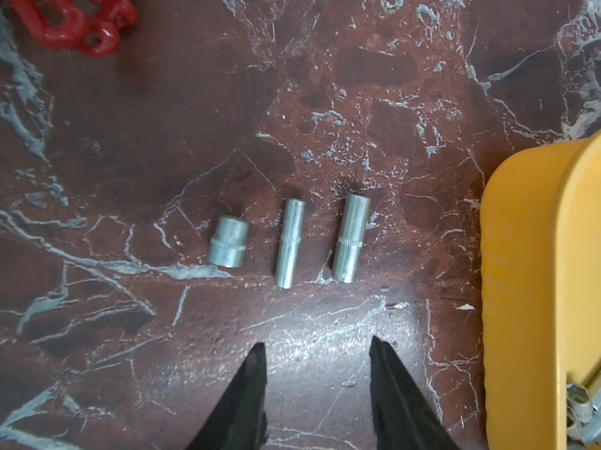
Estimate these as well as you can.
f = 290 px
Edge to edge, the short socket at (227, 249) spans 0.017 m.
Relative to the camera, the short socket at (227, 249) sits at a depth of 0.148 m.
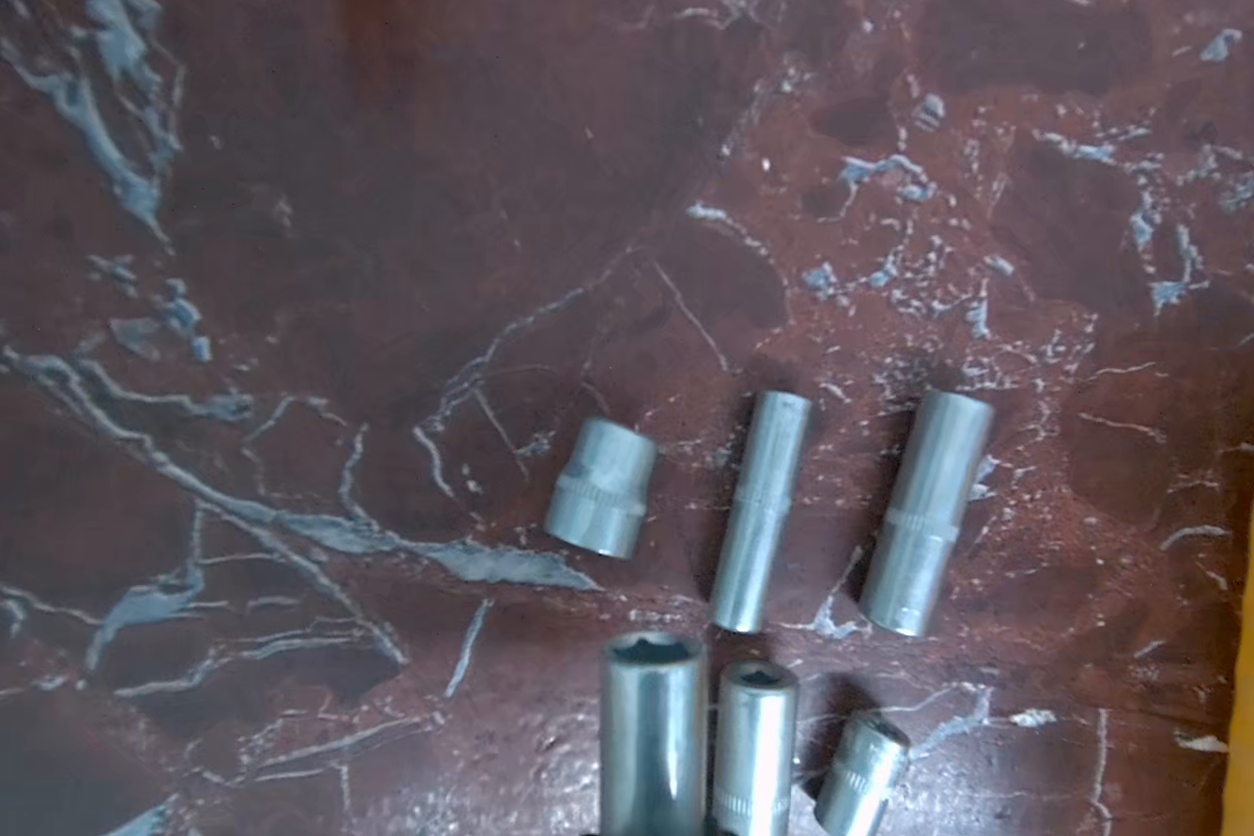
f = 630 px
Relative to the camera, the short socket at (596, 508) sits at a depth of 0.118 m.
